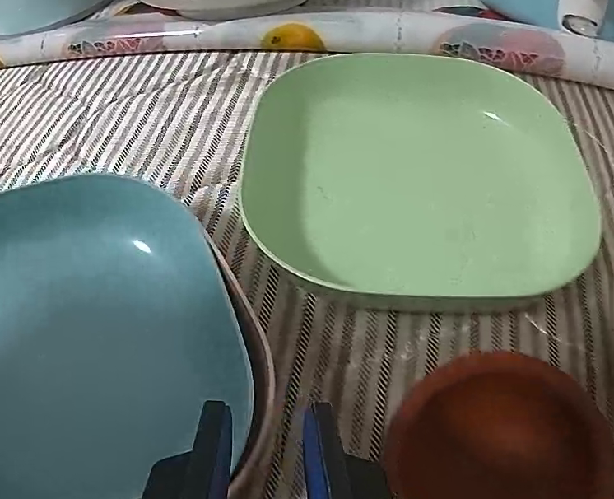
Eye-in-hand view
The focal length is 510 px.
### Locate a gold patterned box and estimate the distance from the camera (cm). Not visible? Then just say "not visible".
not visible

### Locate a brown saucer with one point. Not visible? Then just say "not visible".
(500, 454)

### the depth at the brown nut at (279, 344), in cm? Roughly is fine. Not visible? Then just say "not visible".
not visible

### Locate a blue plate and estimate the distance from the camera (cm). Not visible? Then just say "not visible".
(44, 355), 17 centimeters

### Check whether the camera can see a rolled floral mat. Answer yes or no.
Yes

